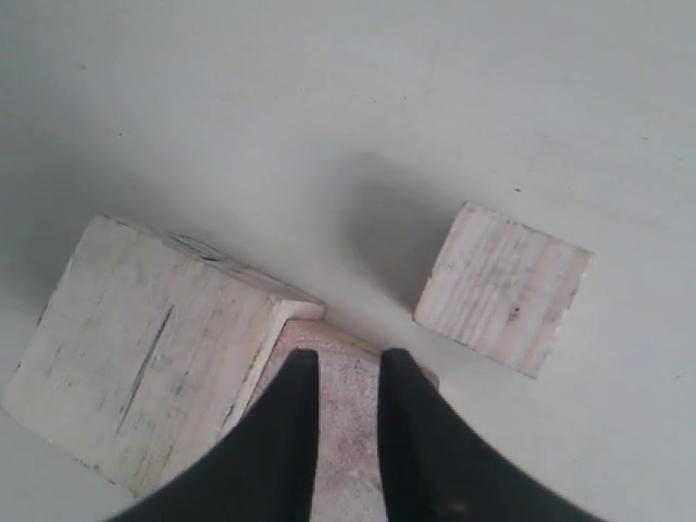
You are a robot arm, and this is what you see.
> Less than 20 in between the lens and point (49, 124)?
yes
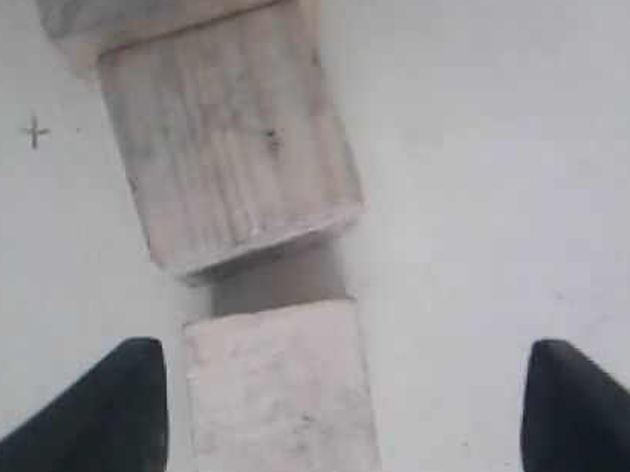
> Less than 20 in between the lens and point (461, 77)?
yes
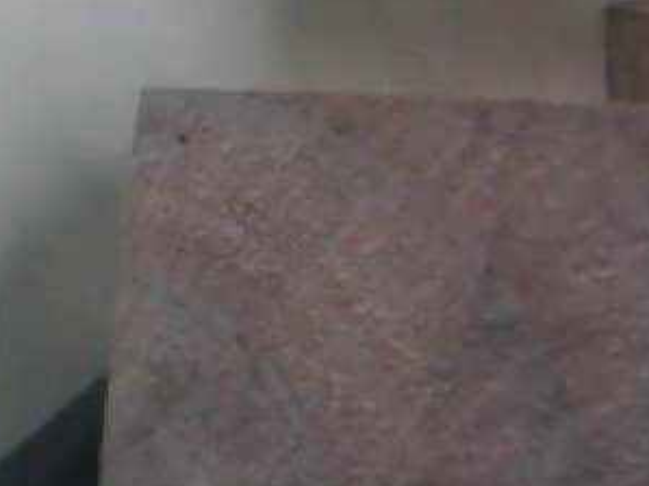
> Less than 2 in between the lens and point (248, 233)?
no
